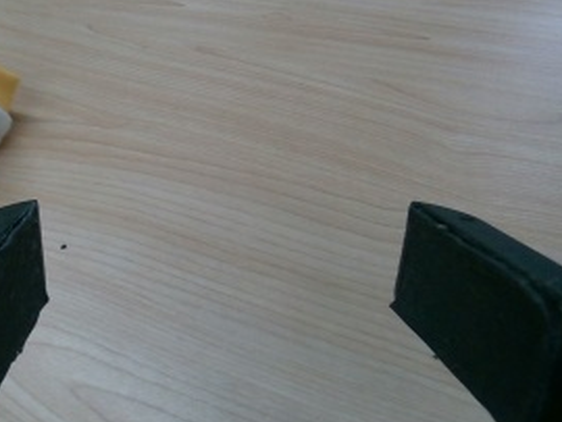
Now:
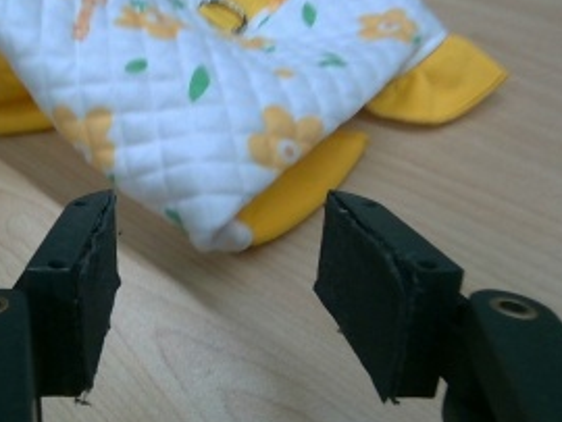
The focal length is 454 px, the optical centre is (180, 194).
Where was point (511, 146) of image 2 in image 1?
[212, 124]
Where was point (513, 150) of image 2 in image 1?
[213, 127]
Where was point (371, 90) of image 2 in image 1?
moved
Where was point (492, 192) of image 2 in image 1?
[195, 159]
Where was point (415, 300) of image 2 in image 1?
on the gripper
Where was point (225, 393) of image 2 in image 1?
out of view
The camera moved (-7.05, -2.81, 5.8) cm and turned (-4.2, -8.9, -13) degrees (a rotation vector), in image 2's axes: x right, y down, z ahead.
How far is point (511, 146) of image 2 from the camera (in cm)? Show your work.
Same point in image 1: (212, 124)
Lens distortion: small
With the camera's turn undone = (212, 124) rotated by (4.2, 8.9, 13) degrees = (304, 105)
Disparity in x = 304 - 511 = -207 px
Pixels from centre = 304 - 180 = 124 px
Depth = (focal length * move right - pixels from centre * move ahead) / disparity = (454 * (-7.05) - 124 * 5.8) / (-207) = (-3200.7 - 719.2) / (-207) = -3919.9 / (-207) = 18.9 cm
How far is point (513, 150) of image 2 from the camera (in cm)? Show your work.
Same point in image 1: (213, 127)
Lens distortion: small
With the camera's turn undone = (213, 127) rotated by (4.2, 8.9, 13) degrees = (304, 108)
Disparity in x = 304 - 513 = -209 px
Pixels from centre = 304 - 180 = 124 px
Depth = (focal length * move right - pixels from centre * move ahead) / disparity = (454 * (-7.05) - 124 * 5.8) / (-209) = (-3200.7 - 719.2) / (-209) = -3919.9 / (-209) = 18.8 cm
